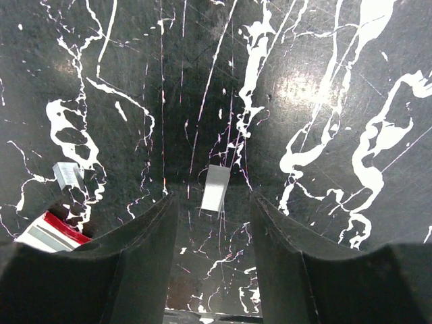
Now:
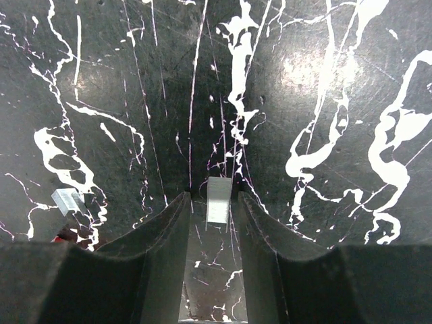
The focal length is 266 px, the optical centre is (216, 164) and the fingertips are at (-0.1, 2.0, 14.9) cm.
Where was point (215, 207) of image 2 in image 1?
[211, 195]
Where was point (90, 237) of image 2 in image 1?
[82, 214]
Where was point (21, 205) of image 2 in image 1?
[17, 175]
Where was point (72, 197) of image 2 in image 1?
[73, 172]
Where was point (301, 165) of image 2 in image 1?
[294, 162]
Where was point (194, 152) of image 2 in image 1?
[199, 140]
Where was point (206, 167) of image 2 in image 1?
[208, 155]
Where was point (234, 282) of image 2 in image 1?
[215, 271]
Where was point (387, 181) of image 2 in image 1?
[365, 185]
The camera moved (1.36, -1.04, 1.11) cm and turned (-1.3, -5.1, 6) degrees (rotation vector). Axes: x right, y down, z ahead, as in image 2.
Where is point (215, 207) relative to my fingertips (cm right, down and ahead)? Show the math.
In image 1: (211, 195)
Lens distortion: small
Without the rotation = (211, 195) rotated by (1.3, 5.1, -6) degrees = (238, 188)
Shift in x = 238 − 215 = 23 px
Pixels from centre = 238 − 216 = 22 px
Depth = (focal length × move right − pixels from centre × move ahead) ÷ shift = (266 × 1.36 − 22 × 1.11) ÷ 23 = (361.76 − 24.42) ÷ 23 = 337.34 ÷ 23 = 14.7 cm
Right of the camera = (x − centre x) × depth ÷ focal length = (215 − 216) × 14.7 ÷ 266 = -0.1 cm
Down from the camera = (y − centre y) × depth ÷ focal length = (207 − 164) × 14.7 ÷ 266 = 2.4 cm
Offset = (right, down, depth) − fingertips = (-0.1, 2.4, 14.7) − (-0.1, 2.0, 14.9) = (0.0, 0.4, -0.2) cm
Between the fingers? yes
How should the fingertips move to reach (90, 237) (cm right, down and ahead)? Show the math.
In image 1: (82, 214)
Lens distortion: small
Without the rotation = (82, 214) rotated by (1.3, 5.1, -6) degrees = (116, 218)
Shift in x = 116 − 90 = 26 px
Pixels from centre = 116 − 216 = -100 px
Depth = (focal length × move right − pixels from centre × move ahead) ÷ shift = (266 × 1.36 − (-100) × 1.11) ÷ 26 = (361.76 − (-111)) ÷ 26 = 472.76 ÷ 26 = 18.2 cm
Right of the camera = (x − centre x) × depth ÷ focal length = (90 − 216) × 18.2 ÷ 266 = -8.6 cm
Down from the camera = (y − centre y) × depth ÷ focal length = (237 − 164) × 18.2 ÷ 266 = 5.0 cm
Offset = (right, down, depth) − fingertips = (-8.6, 5.0, 18.2) − (-0.1, 2.0, 14.9) = (-8.5, 3.0, 3.3) cm
Between the fingers? no
